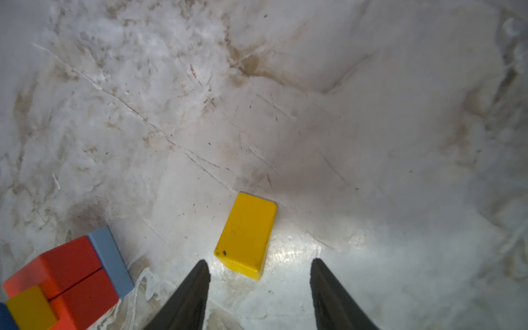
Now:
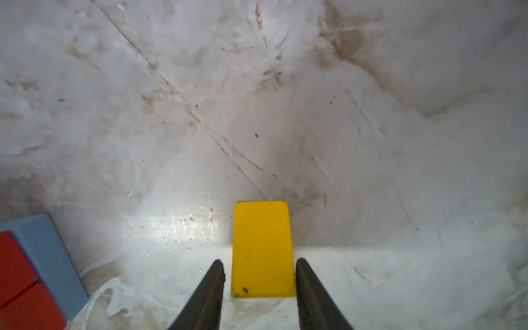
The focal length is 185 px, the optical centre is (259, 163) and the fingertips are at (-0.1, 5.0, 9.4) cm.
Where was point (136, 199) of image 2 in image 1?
[150, 206]
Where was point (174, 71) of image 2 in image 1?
[156, 118]
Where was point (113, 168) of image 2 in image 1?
[135, 188]
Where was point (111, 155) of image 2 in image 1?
[133, 179]
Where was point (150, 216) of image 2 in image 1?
[159, 216]
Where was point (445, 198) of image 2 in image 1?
[371, 154]
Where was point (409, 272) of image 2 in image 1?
[366, 233]
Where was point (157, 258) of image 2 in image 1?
[168, 248]
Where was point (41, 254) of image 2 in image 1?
[104, 250]
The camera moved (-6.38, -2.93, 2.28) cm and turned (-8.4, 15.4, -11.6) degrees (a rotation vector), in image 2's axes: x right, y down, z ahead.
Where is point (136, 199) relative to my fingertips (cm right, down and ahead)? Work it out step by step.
Match in image 1: (150, 206)
Lens distortion: small
With the camera's turn undone = (150, 206) rotated by (8.4, -15.4, 11.6) degrees = (65, 152)
Shift in x = 65 − 136 = -71 px
Pixels from centre = 65 − 259 = -194 px
Depth = (focal length × move right − pixels from centre × move ahead) ÷ shift = (185 × (-6.38) − (-194) × 2.28) ÷ (-71) = (-1180.3 − (-442.32)) ÷ (-71) = -737.98 ÷ (-71) = 10.4 cm
Right of the camera = (x − centre x) × depth ÷ focal length = (136 − 259) × 10.4 ÷ 185 = -6.9 cm
Down from the camera = (y − centre y) × depth ÷ focal length = (199 − 163) × 10.4 ÷ 185 = 2.0 cm
From the fingertips = (right, down, depth) − fingertips = (-6.9, 2.0, 10.4) − (-0.1, 5.0, 9.4) = (-6.8, -3.0, 1.0) cm
Between the fingers? no
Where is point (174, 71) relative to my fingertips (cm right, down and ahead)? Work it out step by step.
Match in image 1: (156, 118)
Lens distortion: small
With the camera's turn undone = (156, 118) rotated by (8.4, -15.4, 11.6) degrees = (86, 42)
Shift in x = 86 − 174 = -88 px
Pixels from centre = 86 − 259 = -173 px
Depth = (focal length × move right − pixels from centre × move ahead) ÷ shift = (185 × (-6.38) − (-173) × 2.28) ÷ (-88) = (-1180.3 − (-394.44)) ÷ (-88) = -785.86 ÷ (-88) = 8.9 cm
Right of the camera ≈ -4.1 cm
Down from the camera ≈ -4.2 cm
From the fingertips = (right, down, depth) − fingertips = (-4.1, -4.2, 8.9) − (-0.1, 5.0, 9.4) = (-4.0, -9.2, -0.5) cm
Between the fingers? no
